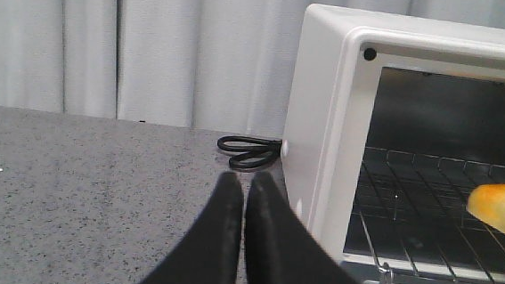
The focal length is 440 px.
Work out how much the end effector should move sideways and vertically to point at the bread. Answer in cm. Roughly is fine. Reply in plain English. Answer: It needs 18 cm right and 12 cm down.
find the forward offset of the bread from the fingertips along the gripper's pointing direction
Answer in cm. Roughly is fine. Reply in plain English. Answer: Close to 15 cm.
